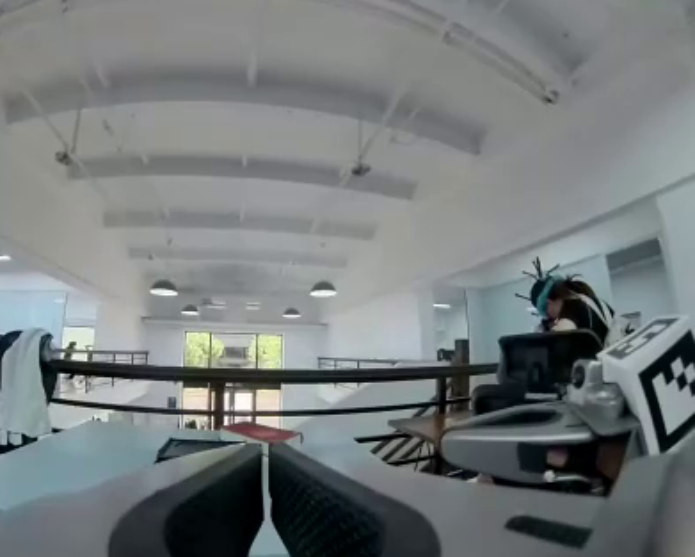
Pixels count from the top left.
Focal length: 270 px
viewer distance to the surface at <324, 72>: 95 in.
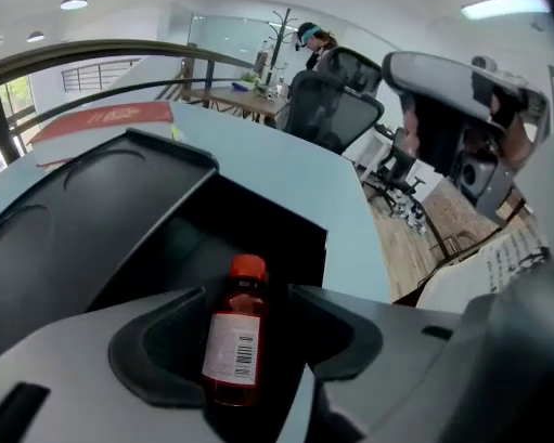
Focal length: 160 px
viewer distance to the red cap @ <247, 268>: 5 in.
